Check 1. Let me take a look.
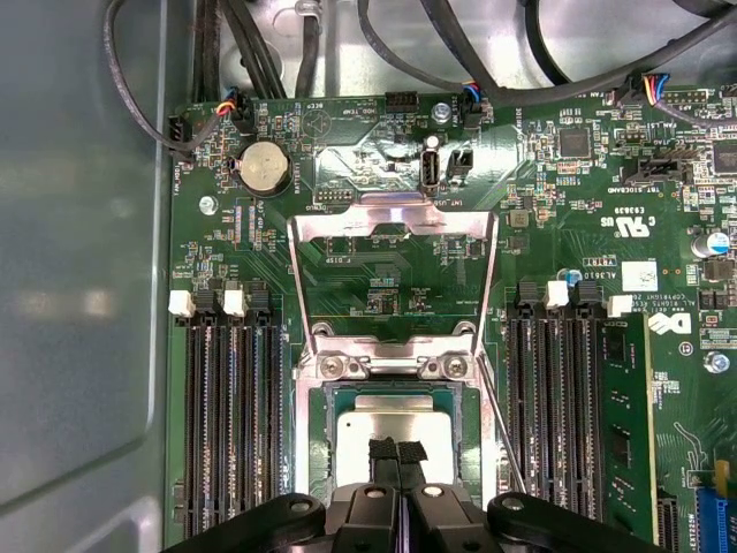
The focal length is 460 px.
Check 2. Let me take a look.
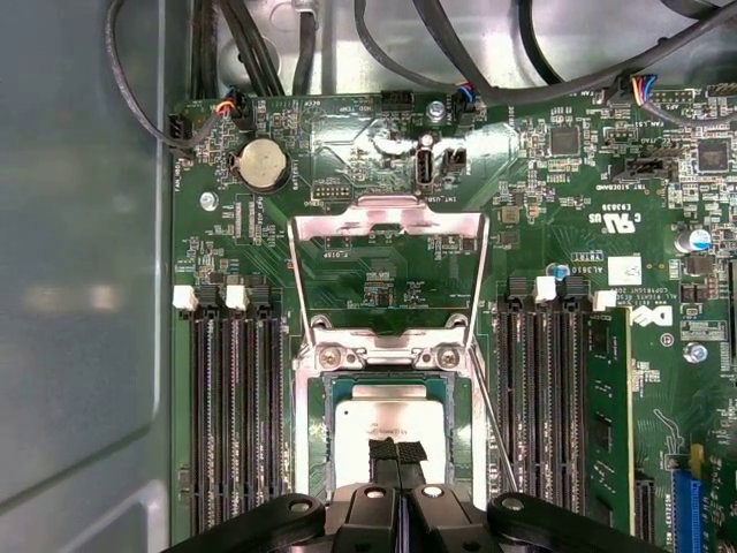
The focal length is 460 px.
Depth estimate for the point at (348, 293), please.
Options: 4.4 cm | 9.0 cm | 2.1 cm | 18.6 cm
18.6 cm
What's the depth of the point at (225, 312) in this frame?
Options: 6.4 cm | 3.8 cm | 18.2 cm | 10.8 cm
18.2 cm
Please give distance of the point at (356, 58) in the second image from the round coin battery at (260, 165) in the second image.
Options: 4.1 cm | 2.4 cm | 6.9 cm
6.9 cm
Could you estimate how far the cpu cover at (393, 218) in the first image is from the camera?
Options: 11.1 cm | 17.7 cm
17.7 cm
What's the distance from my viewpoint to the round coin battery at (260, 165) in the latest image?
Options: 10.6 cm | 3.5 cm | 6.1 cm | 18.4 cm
18.4 cm
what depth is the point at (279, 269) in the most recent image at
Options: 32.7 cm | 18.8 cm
18.8 cm
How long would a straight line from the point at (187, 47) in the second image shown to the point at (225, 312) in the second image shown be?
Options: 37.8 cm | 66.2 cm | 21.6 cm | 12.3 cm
12.3 cm
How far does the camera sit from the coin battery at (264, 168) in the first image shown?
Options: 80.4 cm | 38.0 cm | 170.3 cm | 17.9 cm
17.9 cm
